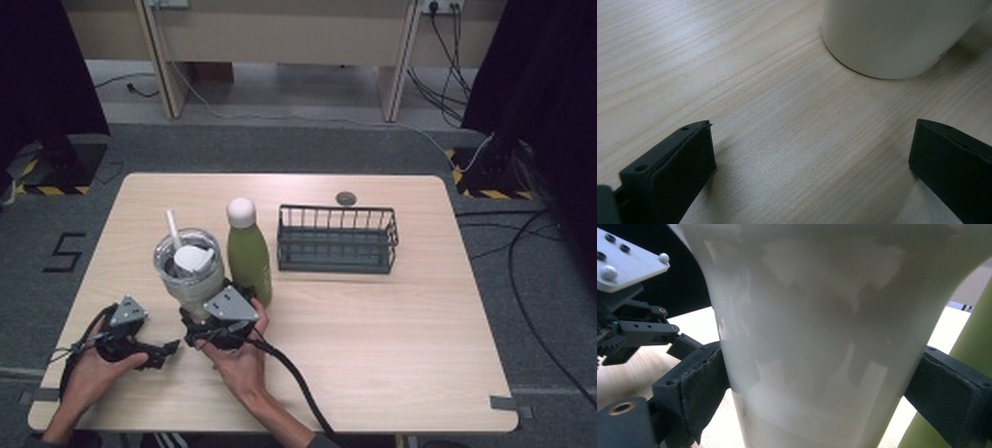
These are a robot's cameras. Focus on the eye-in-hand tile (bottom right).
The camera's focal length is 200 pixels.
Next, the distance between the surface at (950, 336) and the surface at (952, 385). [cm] About 28.7cm.
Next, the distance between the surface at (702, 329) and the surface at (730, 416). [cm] About 15.3cm.
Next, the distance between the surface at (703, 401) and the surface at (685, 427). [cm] About 1.0cm.
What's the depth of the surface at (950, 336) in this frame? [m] About 0.291m.
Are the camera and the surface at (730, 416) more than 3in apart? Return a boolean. True
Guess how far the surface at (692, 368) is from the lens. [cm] About 6.9cm.
